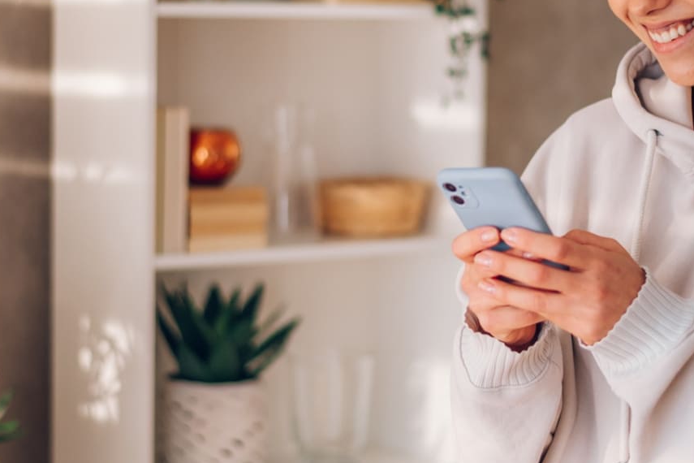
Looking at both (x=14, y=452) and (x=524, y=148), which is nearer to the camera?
(x=14, y=452)

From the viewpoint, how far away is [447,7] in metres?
2.98

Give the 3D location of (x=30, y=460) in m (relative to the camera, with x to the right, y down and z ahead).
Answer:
(-0.59, 0.43, 3.01)

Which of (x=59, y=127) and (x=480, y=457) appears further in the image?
(x=59, y=127)

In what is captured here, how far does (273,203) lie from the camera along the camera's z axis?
3.06 m

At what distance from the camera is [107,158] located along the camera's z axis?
9.10ft

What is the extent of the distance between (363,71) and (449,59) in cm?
25

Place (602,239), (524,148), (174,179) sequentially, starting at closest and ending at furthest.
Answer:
(602,239) → (174,179) → (524,148)

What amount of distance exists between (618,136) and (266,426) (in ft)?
4.98

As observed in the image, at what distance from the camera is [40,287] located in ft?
9.79

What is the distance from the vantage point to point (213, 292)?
291 centimetres

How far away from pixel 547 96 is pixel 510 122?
0.12 m

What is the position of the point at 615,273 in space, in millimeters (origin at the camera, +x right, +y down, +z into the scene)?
(248, 38, 1468)

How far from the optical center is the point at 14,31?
2.92m

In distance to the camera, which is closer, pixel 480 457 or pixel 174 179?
pixel 480 457

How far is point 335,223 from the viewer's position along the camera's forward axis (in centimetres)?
306

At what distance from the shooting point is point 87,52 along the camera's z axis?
111 inches

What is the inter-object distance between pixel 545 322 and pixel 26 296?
1557mm

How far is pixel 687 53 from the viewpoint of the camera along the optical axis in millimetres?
1611

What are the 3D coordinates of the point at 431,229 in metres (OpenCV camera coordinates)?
(0.17, 0.00, 3.16)

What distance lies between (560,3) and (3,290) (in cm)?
141

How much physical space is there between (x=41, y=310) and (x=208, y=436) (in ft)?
1.33

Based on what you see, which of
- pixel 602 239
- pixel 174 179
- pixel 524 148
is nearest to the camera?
pixel 602 239
